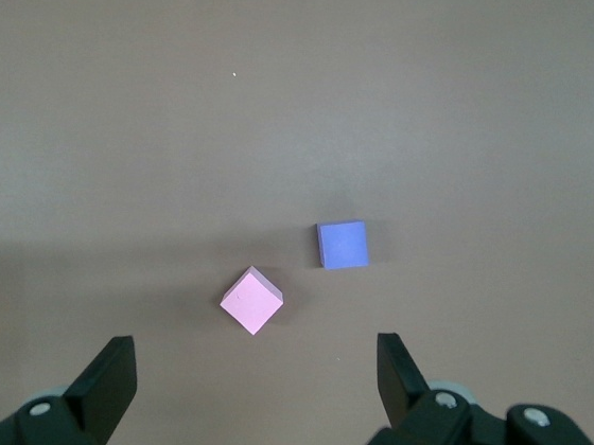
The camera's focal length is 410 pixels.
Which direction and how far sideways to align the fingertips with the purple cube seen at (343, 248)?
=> right 3.7 inches
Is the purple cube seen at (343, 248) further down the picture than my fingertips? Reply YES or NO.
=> NO
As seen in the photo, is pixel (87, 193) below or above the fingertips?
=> above
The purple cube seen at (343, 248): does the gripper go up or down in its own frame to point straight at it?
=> down
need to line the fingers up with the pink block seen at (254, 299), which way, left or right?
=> left
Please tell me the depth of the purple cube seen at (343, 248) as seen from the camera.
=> 21.6 inches
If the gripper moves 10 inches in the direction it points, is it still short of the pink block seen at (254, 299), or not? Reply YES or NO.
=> YES
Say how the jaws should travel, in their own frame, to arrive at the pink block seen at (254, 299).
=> left 1.0 inches, down 5.0 inches and forward 14.8 inches
